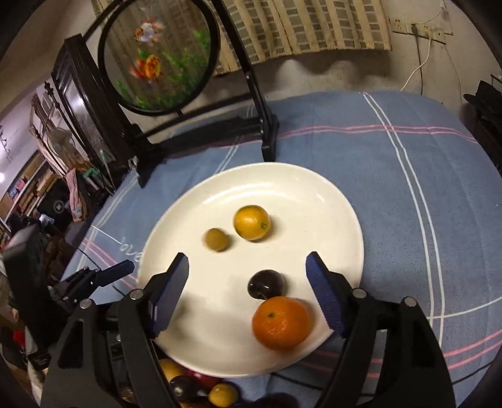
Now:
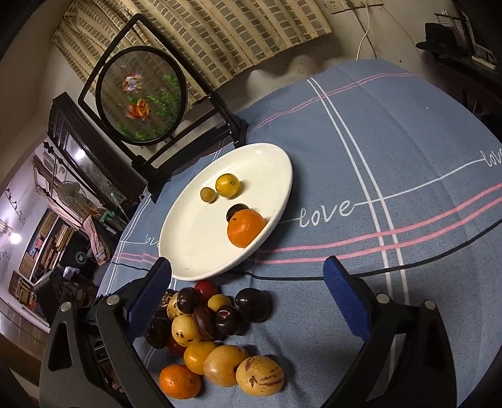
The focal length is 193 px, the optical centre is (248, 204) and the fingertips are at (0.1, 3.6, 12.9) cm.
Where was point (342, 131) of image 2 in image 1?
[414, 187]
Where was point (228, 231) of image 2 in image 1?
[254, 322]
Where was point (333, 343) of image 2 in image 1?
out of view
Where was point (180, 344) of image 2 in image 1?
out of view
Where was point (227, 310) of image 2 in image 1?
out of view
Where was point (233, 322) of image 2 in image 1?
out of view
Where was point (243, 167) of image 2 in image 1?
[276, 195]
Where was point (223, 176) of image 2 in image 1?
[248, 208]
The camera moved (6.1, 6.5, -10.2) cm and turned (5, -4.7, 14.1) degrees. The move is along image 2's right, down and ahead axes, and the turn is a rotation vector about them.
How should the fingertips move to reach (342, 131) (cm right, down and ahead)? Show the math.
Same point in image 1: (414, 187)
Lens distortion: too large to triangulate
Depth by eye ≈ 24.8 cm
Right of the camera ≈ 14.0 cm
Down from the camera ≈ -11.0 cm
Offset = (right, down, depth) − fingertips = (14.0, -11.0, 24.8) − (0.1, 3.6, 12.9) = (13.9, -14.6, 11.9) cm
Would the fingertips close on that exact spot? no
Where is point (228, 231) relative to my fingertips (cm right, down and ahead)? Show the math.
Same point in image 1: (254, 322)
Lens distortion: too large to triangulate
Depth by eye ≈ 21.8 cm
Right of the camera = (x − centre x) × depth / focal length = (228 − 248) × 21.8 / 193 = -2.3 cm
Down from the camera = (y − centre y) × depth / focal length = (231 − 204) × 21.8 / 193 = 3.0 cm
Offset = (right, down, depth) − fingertips = (-2.3, 3.0, 21.8) − (0.1, 3.6, 12.9) = (-2.4, -0.6, 8.9) cm
Would the fingertips close on that exact spot? no
